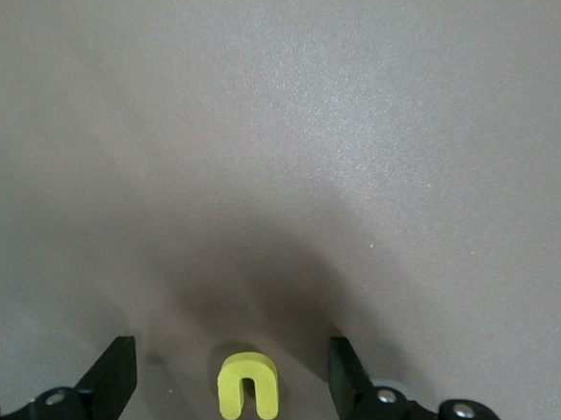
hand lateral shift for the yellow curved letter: 0.7 centimeters right
